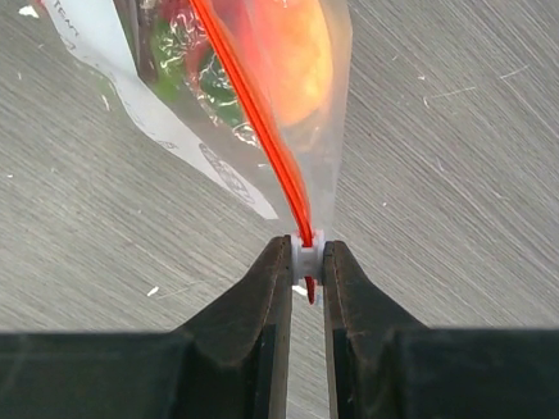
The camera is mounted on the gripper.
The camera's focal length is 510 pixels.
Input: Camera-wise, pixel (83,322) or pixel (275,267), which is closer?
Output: Pixel (275,267)
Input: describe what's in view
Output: A black two-finger gripper holds a small white slider on the red-orange seal of a clear zip bag with colourful items inside, above a grey wood-grain surface.
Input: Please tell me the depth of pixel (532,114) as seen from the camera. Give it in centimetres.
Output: 38.6 cm
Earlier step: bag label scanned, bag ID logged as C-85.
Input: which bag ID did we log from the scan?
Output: The logged bag ID was C-85.
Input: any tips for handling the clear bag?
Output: Move it gently and avoid snagging the thin plastic.
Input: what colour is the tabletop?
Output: Grey
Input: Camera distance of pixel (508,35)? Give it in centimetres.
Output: 36.9 cm
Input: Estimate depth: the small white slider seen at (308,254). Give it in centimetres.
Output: 13.5 cm
